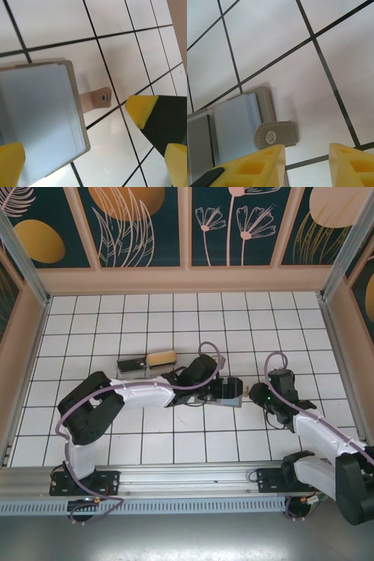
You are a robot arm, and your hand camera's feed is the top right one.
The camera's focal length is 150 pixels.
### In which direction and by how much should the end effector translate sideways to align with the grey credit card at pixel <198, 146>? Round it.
left 13 centimeters

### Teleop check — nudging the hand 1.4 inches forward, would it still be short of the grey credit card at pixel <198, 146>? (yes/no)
yes

